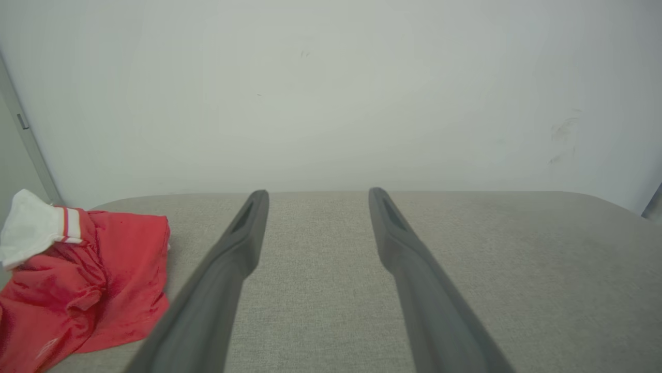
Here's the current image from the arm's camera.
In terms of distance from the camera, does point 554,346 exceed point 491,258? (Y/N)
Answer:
N
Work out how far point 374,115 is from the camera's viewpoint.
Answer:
Point 374,115 sits about 24.6 inches away.
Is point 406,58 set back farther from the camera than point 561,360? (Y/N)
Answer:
Y
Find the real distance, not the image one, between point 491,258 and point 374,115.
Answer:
Approximately 16.1 inches.
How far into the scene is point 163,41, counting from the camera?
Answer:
20.4 inches, roughly.
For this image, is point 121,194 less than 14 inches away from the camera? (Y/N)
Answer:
N
